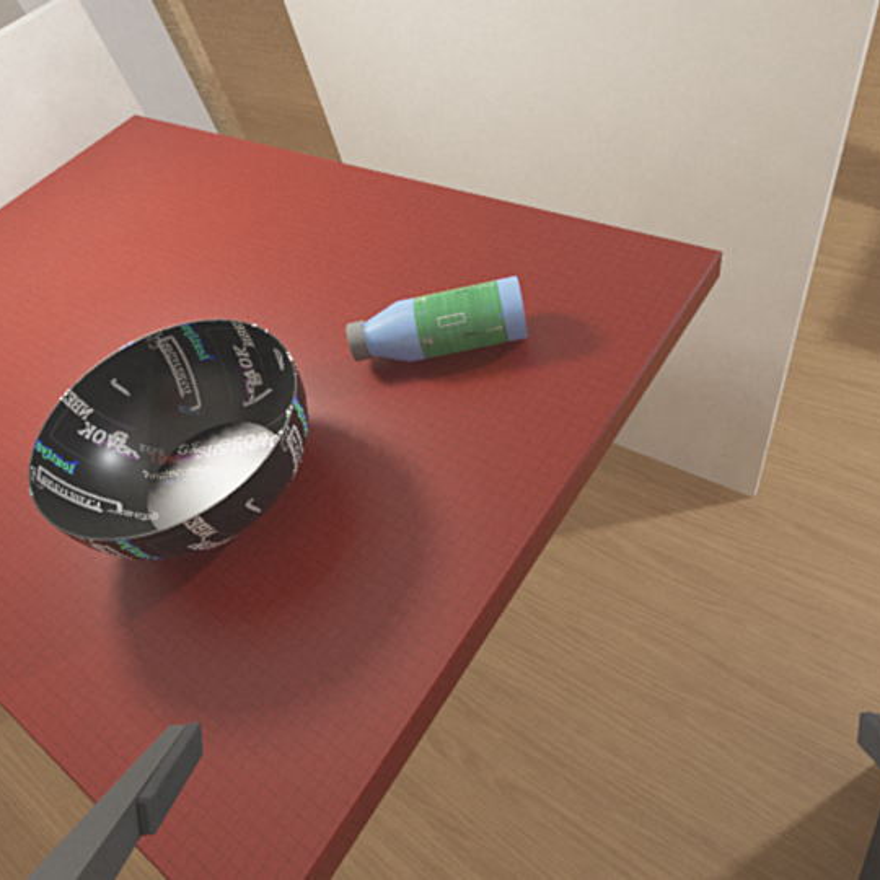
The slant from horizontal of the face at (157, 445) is 41 degrees.
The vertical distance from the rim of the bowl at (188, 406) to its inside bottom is 73 mm.
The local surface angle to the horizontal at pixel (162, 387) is 62 degrees.
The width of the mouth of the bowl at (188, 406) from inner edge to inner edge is 180 mm.
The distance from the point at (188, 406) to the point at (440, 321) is 209 mm.
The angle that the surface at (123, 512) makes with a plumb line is 46 degrees.
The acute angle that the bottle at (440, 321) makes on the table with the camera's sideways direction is 4 degrees.
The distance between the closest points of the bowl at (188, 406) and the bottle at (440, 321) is 53 mm.
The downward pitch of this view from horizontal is 51 degrees.
